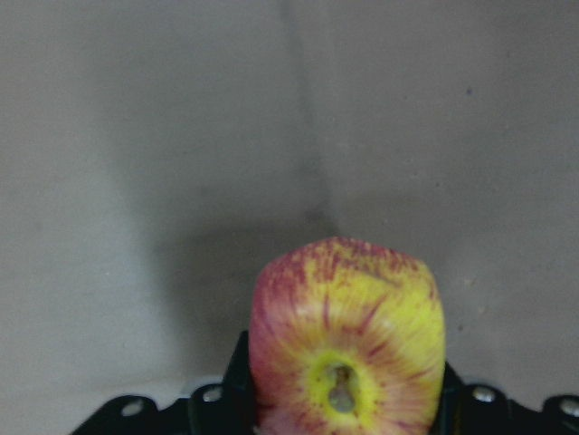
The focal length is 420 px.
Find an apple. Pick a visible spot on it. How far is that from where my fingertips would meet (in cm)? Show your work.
Where the fingertips would meet: pixel (327, 319), depth ~ 15.9 cm
Apple: pixel (346, 325), depth ~ 11.9 cm
Forward = object depth - fingertip depth = 11.9 - 15.9 = -4.0 cm
Right of the fingertips ~ 0.3 cm
Down from the fingertips ~ -0.8 cm
Total distance = sqrt(forward**2 + right**2 + down**2) = sqrt((-4.0)**2 + 0.3**2 + (-0.8)**2) = 4.1 cm
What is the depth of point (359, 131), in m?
0.160
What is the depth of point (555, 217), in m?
0.161
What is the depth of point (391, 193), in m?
0.165
